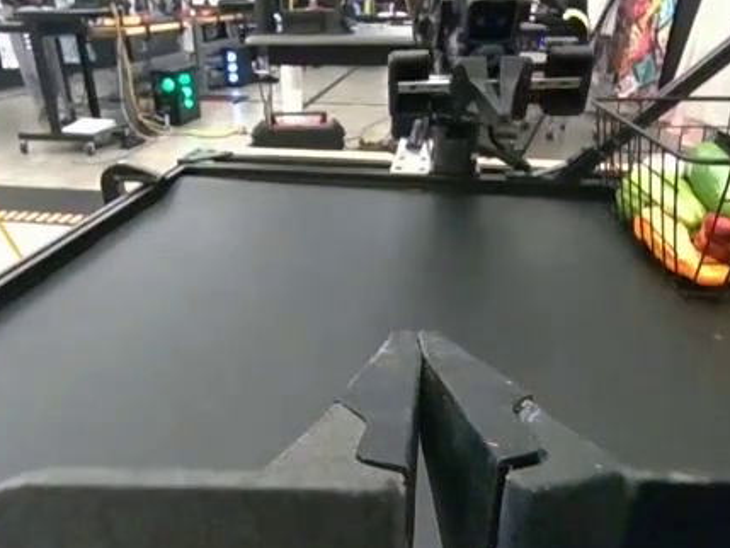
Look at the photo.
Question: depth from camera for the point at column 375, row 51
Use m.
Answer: 1.460

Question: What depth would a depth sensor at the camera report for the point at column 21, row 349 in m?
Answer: 0.372

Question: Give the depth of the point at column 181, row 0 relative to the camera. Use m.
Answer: 3.778

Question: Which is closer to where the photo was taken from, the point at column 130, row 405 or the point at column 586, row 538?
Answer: point at column 586, row 538

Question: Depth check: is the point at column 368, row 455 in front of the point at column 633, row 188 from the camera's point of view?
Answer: Yes.

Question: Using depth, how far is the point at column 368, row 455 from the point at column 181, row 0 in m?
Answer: 4.369

